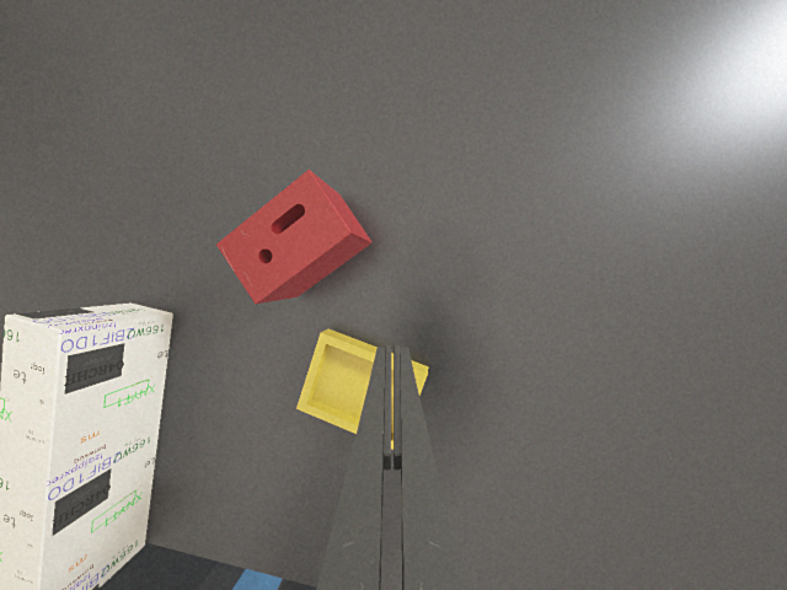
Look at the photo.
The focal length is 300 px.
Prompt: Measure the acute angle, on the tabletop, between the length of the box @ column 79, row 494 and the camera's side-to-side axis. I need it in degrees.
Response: 79 deg.

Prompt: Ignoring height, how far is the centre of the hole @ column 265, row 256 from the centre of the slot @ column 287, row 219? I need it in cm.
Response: 2.2 cm.

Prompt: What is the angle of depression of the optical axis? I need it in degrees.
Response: 81 deg.

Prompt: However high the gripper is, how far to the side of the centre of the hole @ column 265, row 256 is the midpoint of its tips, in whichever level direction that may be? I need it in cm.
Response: 8.1 cm.

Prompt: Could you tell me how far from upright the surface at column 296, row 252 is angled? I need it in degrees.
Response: 90 deg.

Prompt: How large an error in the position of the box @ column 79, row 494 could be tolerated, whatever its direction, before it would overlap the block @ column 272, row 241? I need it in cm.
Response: 8.6 cm.

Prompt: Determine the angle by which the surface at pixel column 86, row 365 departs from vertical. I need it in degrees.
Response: 0 deg.

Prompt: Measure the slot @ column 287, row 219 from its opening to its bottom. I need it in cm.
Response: 1.2 cm.

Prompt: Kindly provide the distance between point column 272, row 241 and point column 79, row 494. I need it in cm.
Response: 19.5 cm.

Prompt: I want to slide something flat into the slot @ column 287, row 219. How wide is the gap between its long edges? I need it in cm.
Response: 0.7 cm.

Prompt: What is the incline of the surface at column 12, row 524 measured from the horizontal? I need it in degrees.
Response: 0 deg.

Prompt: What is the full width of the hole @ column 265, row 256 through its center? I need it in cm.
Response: 0.8 cm.

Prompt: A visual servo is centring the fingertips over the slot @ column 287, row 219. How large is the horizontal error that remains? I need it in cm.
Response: 8.3 cm.

